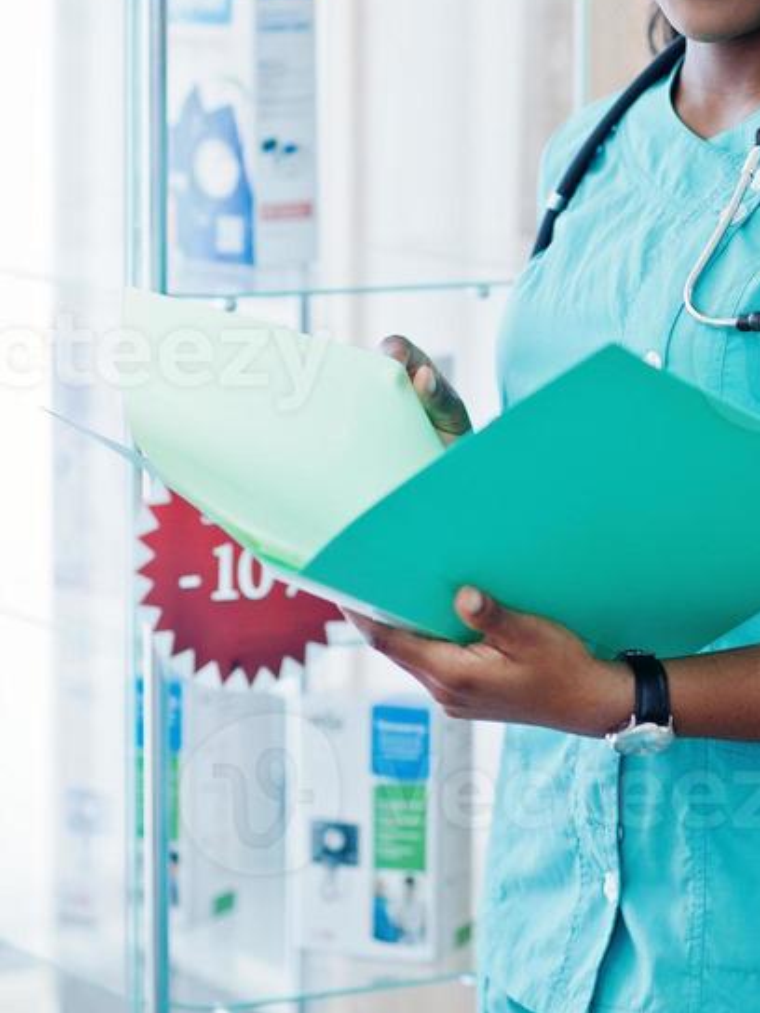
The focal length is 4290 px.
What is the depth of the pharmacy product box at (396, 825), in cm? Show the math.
Endpoints: (356, 644), (356, 960)
True size ≈ 32.5 cm
Apparent size = 960 - 644 = 316 px
Depth = focal length × true size / apparent size = 4290 × 32.5 / 316 = 441.2 cm
